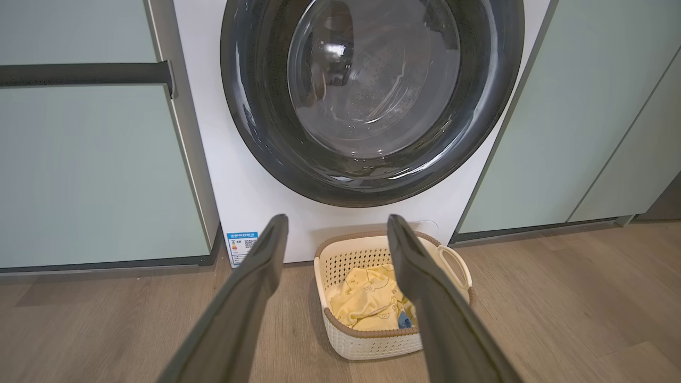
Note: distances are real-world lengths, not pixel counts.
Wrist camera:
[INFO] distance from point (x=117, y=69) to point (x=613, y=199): 1.32 m
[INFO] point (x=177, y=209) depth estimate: 0.52 m
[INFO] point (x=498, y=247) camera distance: 0.83 m
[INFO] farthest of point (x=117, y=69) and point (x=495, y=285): point (x=495, y=285)
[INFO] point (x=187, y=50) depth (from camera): 0.37 m
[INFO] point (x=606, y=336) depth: 0.59 m
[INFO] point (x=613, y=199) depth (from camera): 0.82 m
